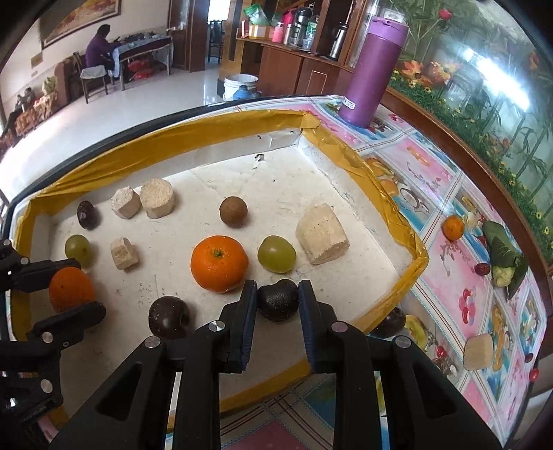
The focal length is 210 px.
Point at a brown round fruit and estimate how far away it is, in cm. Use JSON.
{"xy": [234, 212], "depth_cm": 14.8}
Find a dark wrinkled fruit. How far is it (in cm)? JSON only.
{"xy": [278, 301], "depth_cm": 11.4}
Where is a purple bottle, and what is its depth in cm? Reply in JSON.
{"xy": [371, 69], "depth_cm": 23.9}
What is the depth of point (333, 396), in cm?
10.2
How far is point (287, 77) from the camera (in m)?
1.138
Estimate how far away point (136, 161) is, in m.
0.146
